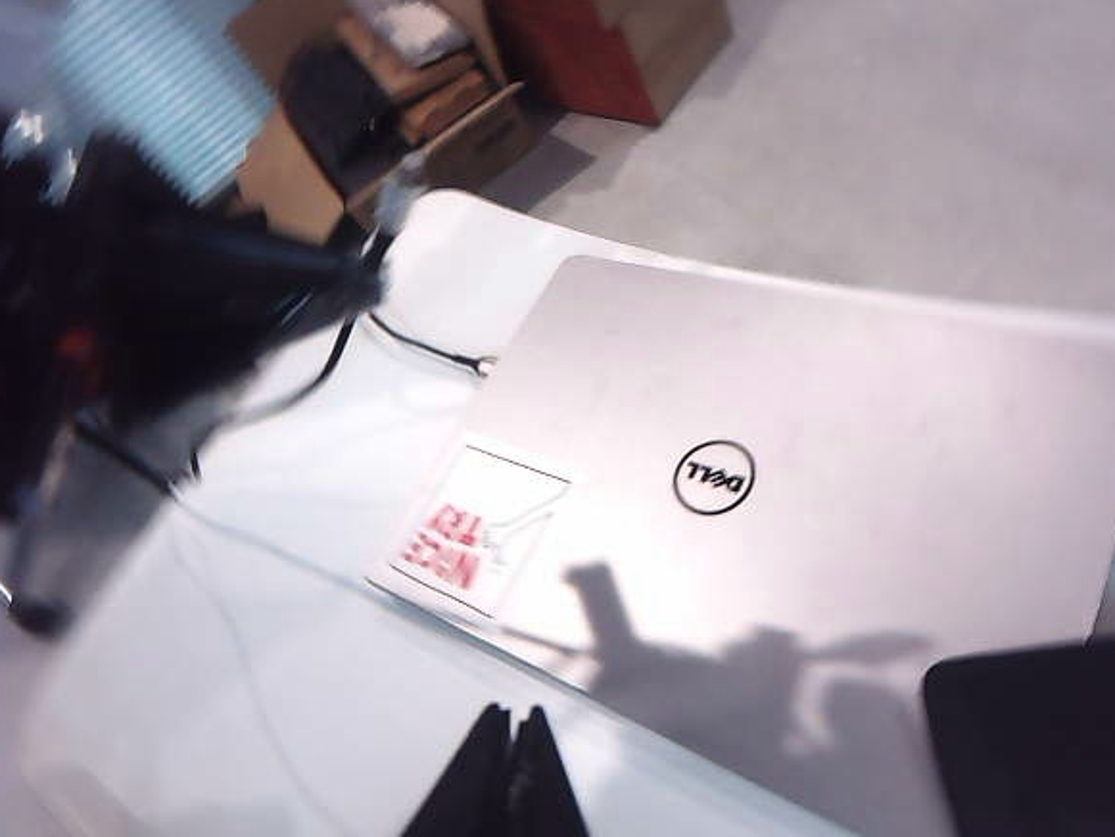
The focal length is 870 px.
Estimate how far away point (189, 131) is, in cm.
211.0
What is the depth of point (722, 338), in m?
0.454
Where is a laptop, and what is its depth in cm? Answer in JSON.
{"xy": [728, 502], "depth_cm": 40.0}
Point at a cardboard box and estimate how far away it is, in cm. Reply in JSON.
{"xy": [302, 12], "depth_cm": 202.9}
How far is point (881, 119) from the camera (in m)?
1.514
